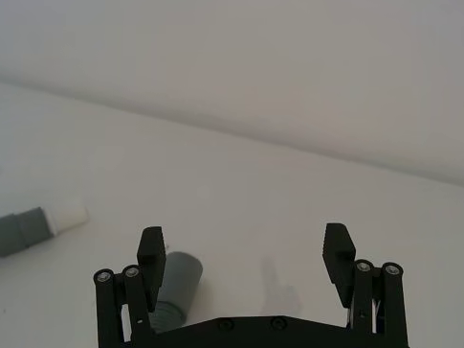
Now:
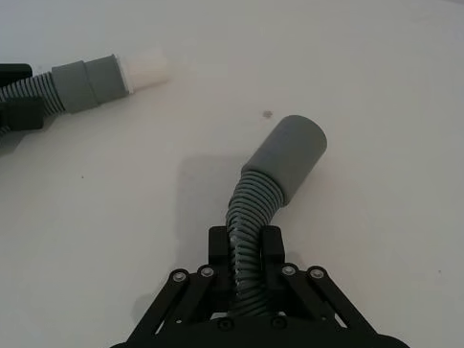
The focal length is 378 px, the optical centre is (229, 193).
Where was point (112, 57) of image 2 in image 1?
[39, 208]
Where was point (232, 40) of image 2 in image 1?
[140, 188]
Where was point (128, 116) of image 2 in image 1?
[51, 255]
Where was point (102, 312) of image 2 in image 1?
out of view
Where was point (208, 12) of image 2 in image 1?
[122, 166]
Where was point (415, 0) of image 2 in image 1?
[278, 152]
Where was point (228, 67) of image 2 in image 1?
[135, 210]
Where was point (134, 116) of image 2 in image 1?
[56, 255]
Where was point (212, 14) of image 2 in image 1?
[125, 167]
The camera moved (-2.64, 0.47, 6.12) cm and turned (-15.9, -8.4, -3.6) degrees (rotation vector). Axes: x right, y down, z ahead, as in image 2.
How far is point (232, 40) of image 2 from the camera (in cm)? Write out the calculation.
In image 1: (140, 188)
Lens distortion: small
Corrected for the turn = (140, 188) rotated by (15.9, 8.4, 3.6) degrees = (198, 77)
Shift in y = 77 - 40 = 37 px
Pixels from centre = 77 - 193 = -116 px
Depth = (focal length · move down - pixels from centre · move ahead) / shift = (378 · 0.47 - (-116) · 6.12) / 37 = (177.66 - (-709.92)) / 37 = 887.58 / 37 = 24.0 cm
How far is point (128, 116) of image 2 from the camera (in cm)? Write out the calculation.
In image 1: (51, 255)
Lens distortion: small
Corrected for the turn = (51, 255) rotated by (15.9, 8.4, 3.6) degrees = (115, 140)
Shift in y = 140 - 116 = 24 px
Pixels from centre = 140 - 193 = -53 px
Depth = (focal length · move down - pixels from centre · move ahead) / shift = (378 · 0.47 - (-53) · 6.12) / 24 = (177.66 - (-324.36)) / 24 = 502.02 / 24 = 20.9 cm
